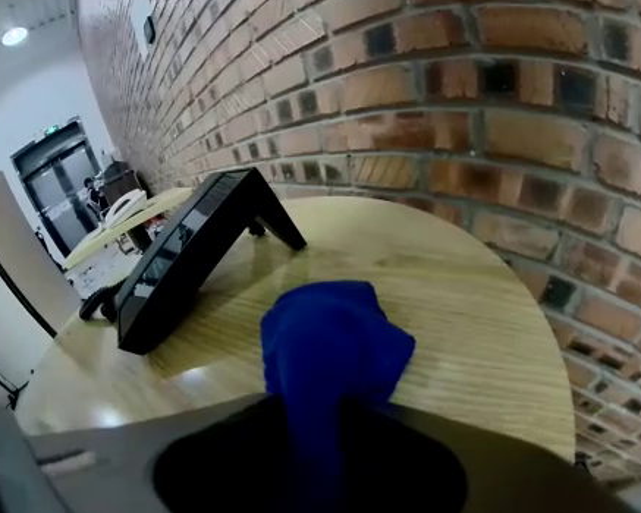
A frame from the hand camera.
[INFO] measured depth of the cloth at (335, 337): 10.2cm
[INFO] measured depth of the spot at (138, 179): 220.7cm
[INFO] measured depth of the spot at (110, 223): 68.6cm
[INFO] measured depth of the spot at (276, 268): 23.2cm
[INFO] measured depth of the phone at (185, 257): 16.1cm
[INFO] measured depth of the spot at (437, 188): 28.7cm
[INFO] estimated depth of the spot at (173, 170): 111.9cm
